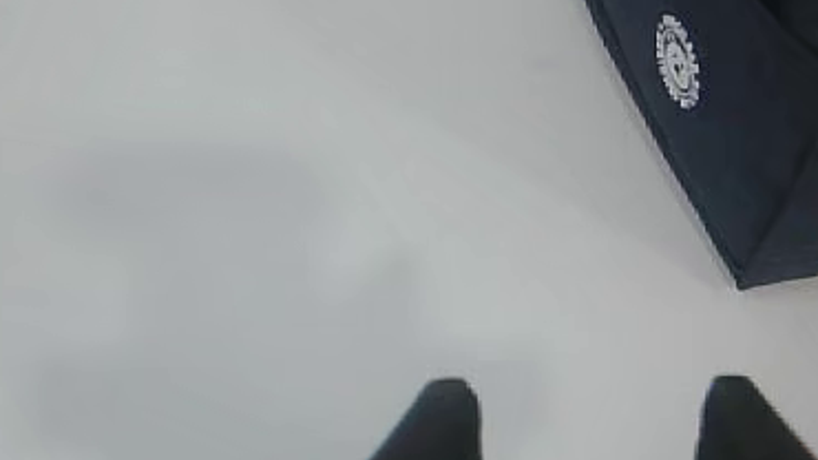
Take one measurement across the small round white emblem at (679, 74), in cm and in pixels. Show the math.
Actual span: about 3.3 cm
Edge pixels: (671, 15), (684, 109)
Apparent span = sqrt((684 - 671)^2 + (109 - 15)^2) = 95 px
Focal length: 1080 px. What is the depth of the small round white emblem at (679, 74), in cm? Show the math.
Depth = focal length * actual span / apparent span = 1080 * 3.3 / 95 = 37.5 cm
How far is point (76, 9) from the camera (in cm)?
43.0
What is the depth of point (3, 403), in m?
0.328
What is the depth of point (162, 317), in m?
0.350
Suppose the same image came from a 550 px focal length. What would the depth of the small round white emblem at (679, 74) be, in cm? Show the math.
Depth = focal length * actual span / apparent span = 550 * 3.3 / 95 = 19.1 cm
